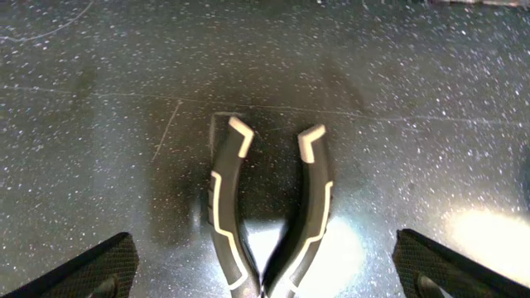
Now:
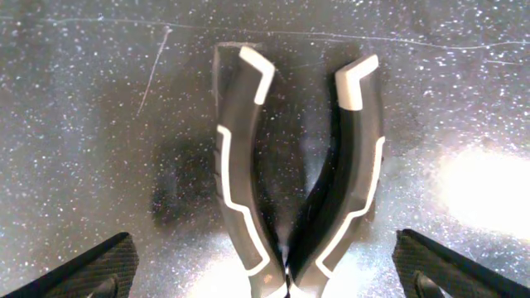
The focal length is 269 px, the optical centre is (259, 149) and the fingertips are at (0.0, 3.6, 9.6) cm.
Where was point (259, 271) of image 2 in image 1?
[239, 285]
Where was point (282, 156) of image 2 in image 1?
[260, 195]
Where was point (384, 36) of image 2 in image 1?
[332, 110]
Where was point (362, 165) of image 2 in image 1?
[315, 201]
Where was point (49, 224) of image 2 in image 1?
[72, 246]
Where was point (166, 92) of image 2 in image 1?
[175, 145]
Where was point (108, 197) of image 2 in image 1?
[122, 224]
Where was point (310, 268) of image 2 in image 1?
[279, 284]
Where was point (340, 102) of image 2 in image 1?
[301, 156]
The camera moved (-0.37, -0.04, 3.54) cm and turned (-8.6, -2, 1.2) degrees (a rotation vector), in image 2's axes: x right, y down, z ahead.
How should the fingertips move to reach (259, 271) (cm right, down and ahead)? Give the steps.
Match in image 1: (239, 285)
Lens distortion: small
With the camera's turn undone = (239, 285) rotated by (8.6, 2, -1.2) degrees = (252, 238)
Shift in y = 238 − 271 = -33 px
Pixels from centre = 238 − 149 = 89 px
Depth = (focal length × move down − pixels from centre × move ahead) / shift = (269 × (-0.04) − 89 × 3.54) / (-33) = (-10.76 − 315.06) / (-33) = -325.82 / (-33) = 9.9 cm
Right of the camera = (x − centre x) × depth / focal length = (259 − 259) × 9.9 / 269 = 0.0 cm
Down from the camera = (y − centre y) × depth / focal length = (271 − 149) × 9.9 / 269 = 4.5 cm
From the fingertips = (right, down, depth) − fingertips = (0.0, 4.5, 9.9) − (0.0, 3.6, 9.6) = (0.0, 0.9, 0.3) cm
Between the fingers? yes
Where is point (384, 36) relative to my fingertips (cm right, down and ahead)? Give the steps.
Match in image 1: (332, 110)
Lens distortion: small
With the camera's turn undone = (332, 110) rotated by (8.6, 2, -1.2) degrees = (344, 65)
Shift in x = 344 − 384 = -40 px
Pixels from centre = 344 − 259 = 85 px
Depth = (focal length × move right − pixels from centre × move ahead) / shift = (269 × (-0.37) − 85 × 3.54) / (-40) = (-99.53 − 300.9) / (-40) = -400.43 / (-40) = 10.0 cm
Right of the camera = (x − centre x) × depth / focal length = (384 − 259) × 10.0 / 269 = 4.6 cm
Down from the camera = (y − centre y) × depth / focal length = (36 − 149) × 10.0 / 269 = -4.2 cm
From the fingertips = (right, down, depth) − fingertips = (4.6, -4.2, 10.0) − (0.0, 3.6, 9.6) = (4.6, -7.8, 0.4) cm
Between the fingers? no
